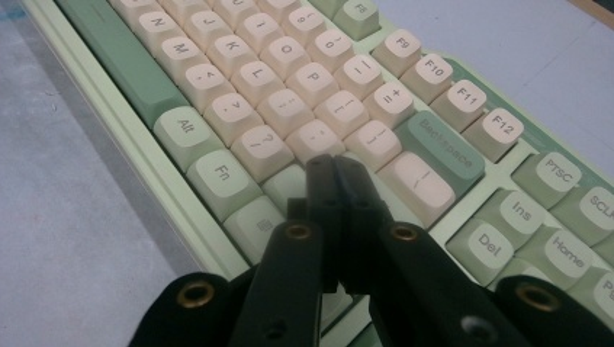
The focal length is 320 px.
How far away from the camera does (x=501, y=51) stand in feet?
0.748

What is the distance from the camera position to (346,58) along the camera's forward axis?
0.140 metres

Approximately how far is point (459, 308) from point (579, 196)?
0.345ft

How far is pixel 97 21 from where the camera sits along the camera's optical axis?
132 millimetres

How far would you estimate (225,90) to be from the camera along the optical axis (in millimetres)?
125

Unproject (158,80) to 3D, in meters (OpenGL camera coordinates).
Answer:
(-0.057, 0.036, -0.122)

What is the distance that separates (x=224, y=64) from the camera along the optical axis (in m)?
0.133

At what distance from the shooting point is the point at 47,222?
115 mm

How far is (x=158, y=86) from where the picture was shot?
12.0 centimetres

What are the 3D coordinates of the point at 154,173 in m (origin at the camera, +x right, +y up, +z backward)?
(-0.054, 0.000, -0.112)

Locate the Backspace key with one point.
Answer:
[440,148]

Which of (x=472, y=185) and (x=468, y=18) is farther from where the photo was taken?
(x=468, y=18)

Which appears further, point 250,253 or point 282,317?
point 250,253

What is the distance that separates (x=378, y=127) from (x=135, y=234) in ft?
0.336

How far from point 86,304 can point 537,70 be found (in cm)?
29.3

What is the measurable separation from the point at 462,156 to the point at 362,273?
0.233 feet

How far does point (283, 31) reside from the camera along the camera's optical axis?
0.149m

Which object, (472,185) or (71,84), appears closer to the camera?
(472,185)
